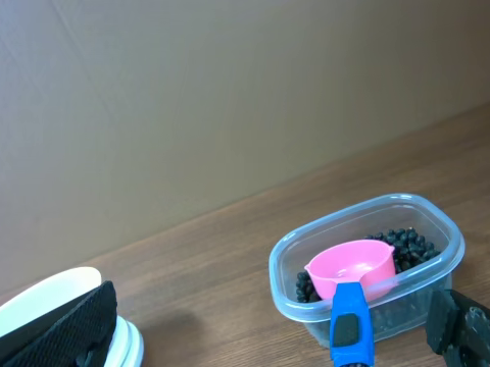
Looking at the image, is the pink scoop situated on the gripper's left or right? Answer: right
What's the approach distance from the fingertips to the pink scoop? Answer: approximately 6.5 in
